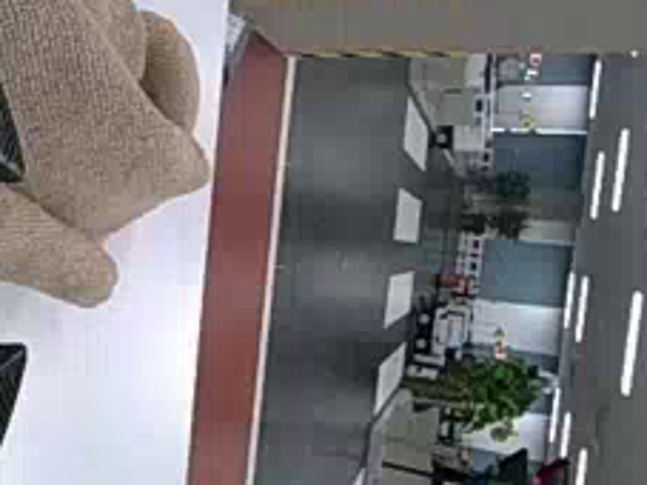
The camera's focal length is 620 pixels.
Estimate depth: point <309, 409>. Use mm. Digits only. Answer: 4072
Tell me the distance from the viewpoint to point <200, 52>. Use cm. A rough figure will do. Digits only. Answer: 43
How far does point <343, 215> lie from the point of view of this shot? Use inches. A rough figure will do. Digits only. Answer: 174
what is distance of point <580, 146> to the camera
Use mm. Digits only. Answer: 12515
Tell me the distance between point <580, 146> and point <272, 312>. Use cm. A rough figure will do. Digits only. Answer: 1085
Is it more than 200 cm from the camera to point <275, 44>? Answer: Yep
